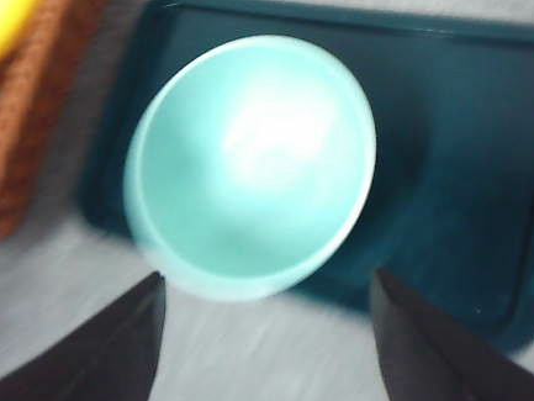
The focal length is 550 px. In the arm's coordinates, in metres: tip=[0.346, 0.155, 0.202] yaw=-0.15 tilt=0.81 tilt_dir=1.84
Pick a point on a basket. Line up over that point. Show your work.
Basket: pixel (10, 170)
Spot straight below the gripper: (400, 329)
Offset right in the picture ≈ -0.213 m
Offset up in the picture ≈ 0.089 m
Picture right, in the arm's axes = (cos(yaw), sin(yaw)) = (cos(-0.15), sin(-0.15)) = (0.989, -0.149)
Picture up, in the arm's axes = (-sin(yaw), cos(yaw)) = (0.149, 0.989)
Move = offset right * picture right + offset up * picture up = -0.213 * (0.989, -0.149) + 0.089 * (0.149, 0.989) = (-0.197, 0.120) m
New position = tip + move = (0.346, 0.155) + (-0.197, 0.120) = (0.149, 0.275) m
Length of the move = sqrt((-0.197)^2 + 0.120^2) = 0.231 m
Already lined up (within 0.02 m)? 0.231 >= 0.02, so no
